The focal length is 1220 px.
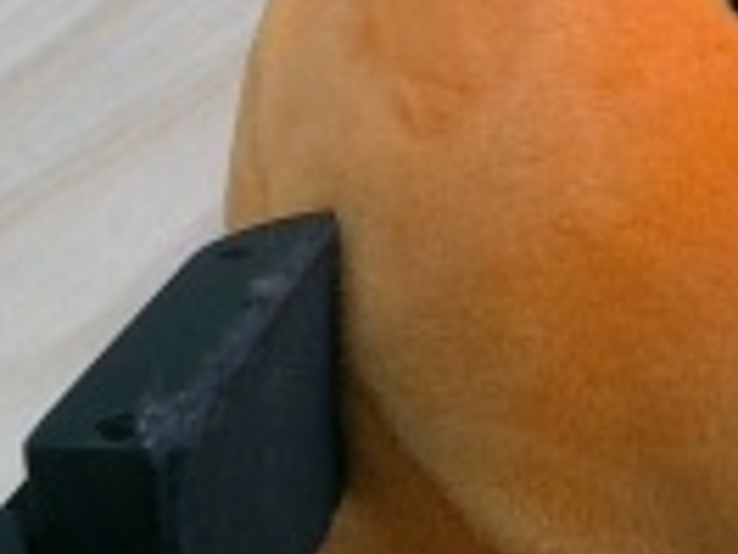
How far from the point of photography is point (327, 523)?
90 millimetres

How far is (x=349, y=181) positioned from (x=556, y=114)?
1.9 cm

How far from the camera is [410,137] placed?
86 millimetres

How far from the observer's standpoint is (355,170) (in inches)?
3.56

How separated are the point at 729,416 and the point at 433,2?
0.120 ft

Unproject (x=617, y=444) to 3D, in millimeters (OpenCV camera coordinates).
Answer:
(16, 11, 76)

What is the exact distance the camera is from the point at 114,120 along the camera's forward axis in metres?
0.221

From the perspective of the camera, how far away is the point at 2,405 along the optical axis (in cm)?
18.4

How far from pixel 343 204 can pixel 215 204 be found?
11.7 cm

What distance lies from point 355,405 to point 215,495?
0.065ft

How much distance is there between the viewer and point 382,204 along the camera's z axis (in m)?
0.087

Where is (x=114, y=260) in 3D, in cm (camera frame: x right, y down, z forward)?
(-3.8, -0.3, 20.0)

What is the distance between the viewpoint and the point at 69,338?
19.1 cm

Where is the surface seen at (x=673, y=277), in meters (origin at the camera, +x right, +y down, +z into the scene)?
(0.019, 0.000, 0.073)

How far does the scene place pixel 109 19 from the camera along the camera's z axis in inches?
9.37

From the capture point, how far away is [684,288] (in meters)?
0.073
